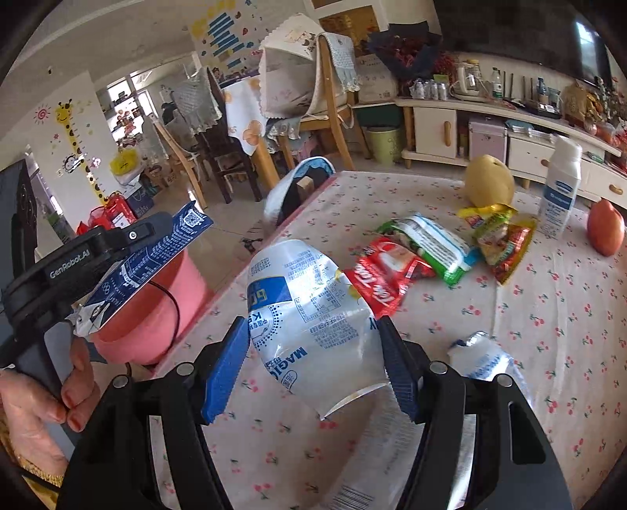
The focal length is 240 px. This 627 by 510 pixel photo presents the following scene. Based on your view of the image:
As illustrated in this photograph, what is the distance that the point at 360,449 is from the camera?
12.5 cm

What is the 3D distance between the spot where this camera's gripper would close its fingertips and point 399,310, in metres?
0.12

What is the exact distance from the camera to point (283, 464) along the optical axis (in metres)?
0.14

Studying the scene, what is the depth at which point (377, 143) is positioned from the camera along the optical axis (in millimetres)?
1366

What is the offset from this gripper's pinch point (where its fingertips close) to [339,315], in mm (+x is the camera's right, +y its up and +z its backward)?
(11, 10, 15)

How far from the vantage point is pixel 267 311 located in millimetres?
116

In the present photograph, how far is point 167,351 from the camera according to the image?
249mm

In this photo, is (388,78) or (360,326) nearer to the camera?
(360,326)

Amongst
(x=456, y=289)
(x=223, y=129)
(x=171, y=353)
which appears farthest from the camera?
(x=223, y=129)

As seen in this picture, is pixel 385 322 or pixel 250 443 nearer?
pixel 385 322

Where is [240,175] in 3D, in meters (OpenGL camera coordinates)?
(-0.623, 0.703, -1.857)

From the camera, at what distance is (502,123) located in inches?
32.29

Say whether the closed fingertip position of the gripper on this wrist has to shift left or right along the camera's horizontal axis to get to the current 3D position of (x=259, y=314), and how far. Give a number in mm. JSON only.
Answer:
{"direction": "left", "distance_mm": 29}

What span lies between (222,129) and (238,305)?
1290mm

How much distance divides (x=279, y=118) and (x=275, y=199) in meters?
1.12

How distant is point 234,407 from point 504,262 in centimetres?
29.6

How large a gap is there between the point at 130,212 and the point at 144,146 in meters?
0.92

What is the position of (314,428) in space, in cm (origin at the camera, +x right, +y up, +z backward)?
(-0.1, -13.2, -15.6)

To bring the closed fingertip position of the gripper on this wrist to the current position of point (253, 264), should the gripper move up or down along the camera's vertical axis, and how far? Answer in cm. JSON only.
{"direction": "up", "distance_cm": 3.4}

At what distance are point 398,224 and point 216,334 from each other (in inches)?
9.50

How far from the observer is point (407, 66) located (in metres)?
0.91

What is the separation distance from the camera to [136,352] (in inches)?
8.28

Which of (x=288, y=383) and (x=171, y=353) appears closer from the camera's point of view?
(x=288, y=383)

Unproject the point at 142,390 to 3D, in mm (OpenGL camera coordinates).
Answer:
(-63, -47, -61)

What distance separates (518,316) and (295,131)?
140.3 cm

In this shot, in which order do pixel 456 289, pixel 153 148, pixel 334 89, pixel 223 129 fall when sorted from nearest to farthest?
pixel 456 289 < pixel 334 89 < pixel 223 129 < pixel 153 148

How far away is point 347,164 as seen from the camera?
1344 millimetres
